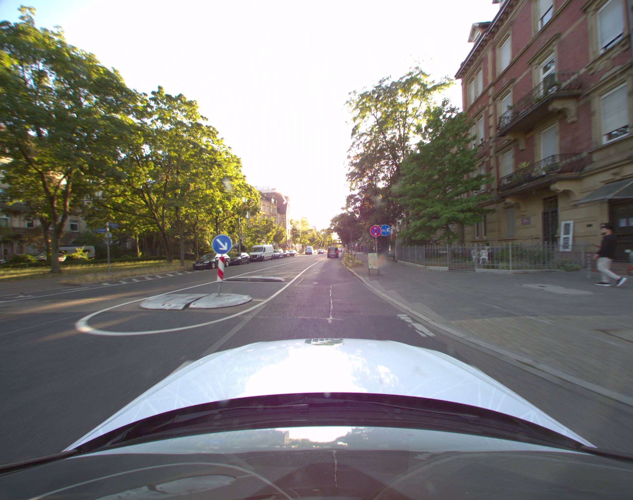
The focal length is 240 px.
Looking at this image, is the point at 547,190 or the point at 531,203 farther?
the point at 531,203

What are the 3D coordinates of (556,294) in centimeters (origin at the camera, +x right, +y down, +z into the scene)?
(653, 127, 656)

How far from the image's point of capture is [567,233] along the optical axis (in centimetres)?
1110

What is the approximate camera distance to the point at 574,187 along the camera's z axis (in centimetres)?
1062

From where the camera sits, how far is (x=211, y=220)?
3181 cm

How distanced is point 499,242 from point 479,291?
11216mm

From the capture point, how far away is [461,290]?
26.1 feet

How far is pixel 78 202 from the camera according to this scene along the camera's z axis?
20268 mm

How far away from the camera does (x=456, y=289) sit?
8132mm

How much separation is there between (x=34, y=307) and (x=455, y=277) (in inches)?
606

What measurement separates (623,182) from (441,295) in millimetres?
8607

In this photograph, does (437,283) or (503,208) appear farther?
(503,208)

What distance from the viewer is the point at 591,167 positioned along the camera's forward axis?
393 inches

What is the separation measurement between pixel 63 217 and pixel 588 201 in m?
29.0

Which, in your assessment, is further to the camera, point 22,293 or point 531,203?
point 531,203

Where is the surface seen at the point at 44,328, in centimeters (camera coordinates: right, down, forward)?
(-580, 166, 497)

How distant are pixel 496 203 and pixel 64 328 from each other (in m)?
21.2

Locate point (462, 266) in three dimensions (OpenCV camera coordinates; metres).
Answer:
(8.00, 1.00, 13.36)

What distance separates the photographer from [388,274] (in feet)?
45.0

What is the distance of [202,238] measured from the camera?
30.7 metres

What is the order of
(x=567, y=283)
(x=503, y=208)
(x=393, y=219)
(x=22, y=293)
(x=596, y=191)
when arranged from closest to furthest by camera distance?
(x=567, y=283), (x=596, y=191), (x=22, y=293), (x=503, y=208), (x=393, y=219)

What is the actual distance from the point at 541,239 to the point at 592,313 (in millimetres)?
10201

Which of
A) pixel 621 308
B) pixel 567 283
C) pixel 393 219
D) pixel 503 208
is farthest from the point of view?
pixel 393 219
